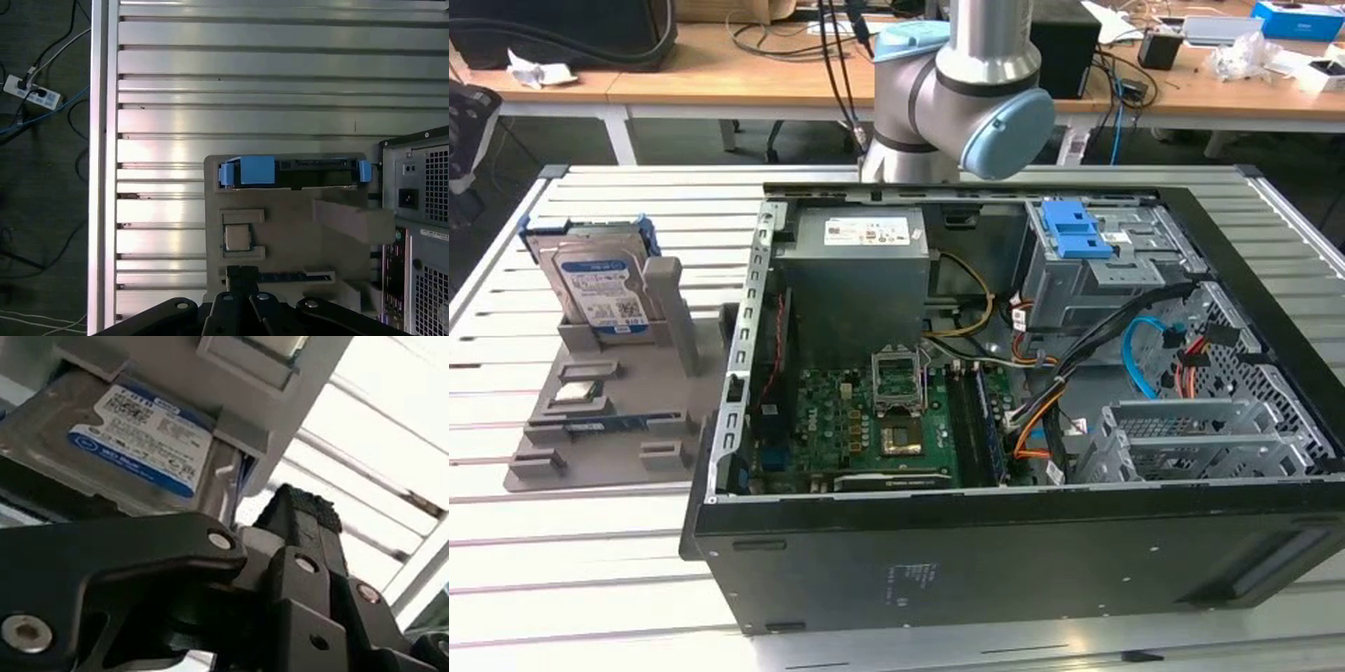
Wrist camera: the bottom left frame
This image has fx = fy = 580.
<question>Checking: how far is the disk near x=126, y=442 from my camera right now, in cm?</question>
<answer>approx. 27 cm</answer>
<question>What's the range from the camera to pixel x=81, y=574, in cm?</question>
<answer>approx. 9 cm</answer>
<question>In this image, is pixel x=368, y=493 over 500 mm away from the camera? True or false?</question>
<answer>false</answer>
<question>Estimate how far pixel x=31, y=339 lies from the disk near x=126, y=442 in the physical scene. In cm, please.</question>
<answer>approx. 12 cm</answer>
